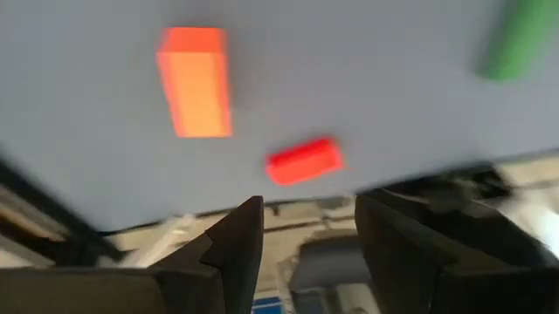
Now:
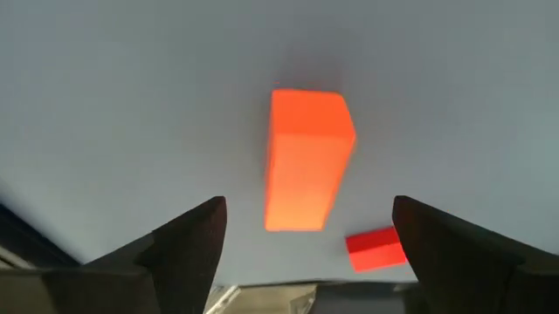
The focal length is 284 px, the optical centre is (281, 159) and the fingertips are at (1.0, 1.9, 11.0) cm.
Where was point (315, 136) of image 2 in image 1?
[192, 52]
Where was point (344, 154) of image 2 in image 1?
[220, 65]
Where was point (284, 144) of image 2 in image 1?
[170, 59]
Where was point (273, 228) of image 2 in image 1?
[185, 135]
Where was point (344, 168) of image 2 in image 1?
[222, 76]
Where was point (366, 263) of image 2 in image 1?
[290, 176]
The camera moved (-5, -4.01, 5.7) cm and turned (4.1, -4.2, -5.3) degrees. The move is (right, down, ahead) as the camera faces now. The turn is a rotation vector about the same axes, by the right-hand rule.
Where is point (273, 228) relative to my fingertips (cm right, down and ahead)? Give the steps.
Same point in image 1: (185, 135)
Lens distortion: small
Without the rotation = (185, 135) rotated by (-4.1, 4.2, 5.3) degrees = (210, 148)
Shift in y = 148 - 228 = -80 px
Pixels from centre = 148 - 159 = -11 px
Depth = (focal length × move down - pixels from centre × move ahead) / shift = (284 × (-4.01) - (-11) × 5.7) / (-80) = (-1138.84 - (-62.7)) / (-80) = -1076.14 / (-80) = 13.5 cm
Right of the camera = (x - centre x) × depth / focal length = (273 - 281) × 13.5 / 284 = -0.4 cm
Down from the camera = (y - centre y) × depth / focal length = (228 - 159) × 13.5 / 284 = 3.3 cm
From the fingertips = (right, down, depth) - fingertips = (-0.4, 3.3, 13.5) - (1.0, 1.9, 11.0) = (-1.4, 1.4, 2.5) cm
Between the fingers? no
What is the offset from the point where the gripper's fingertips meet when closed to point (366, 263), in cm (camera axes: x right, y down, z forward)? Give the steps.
Same point in image 1: (290, 176)
Lens distortion: small
Without the rotation = (290, 176) rotated by (-4.1, 4.2, 5.3) degrees = (308, 198)
Shift in y = 198 - 263 = -65 px
Pixels from centre = 198 - 159 = 39 px
Depth = (focal length × move down - pixels from centre × move ahead) / shift = (284 × (-4.01) - 39 × 5.7) / (-65) = (-1138.84 - 222.3) / (-65) = -1361.14 / (-65) = 20.9 cm
Right of the camera ≈ 6.3 cm
Down from the camera ≈ 7.8 cm
From the fingertips = (right, down, depth) - fingertips = (6.3, 7.8, 20.9) - (1.0, 1.9, 11.0) = (5.3, 5.9, 9.9) cm
Between the fingers? no
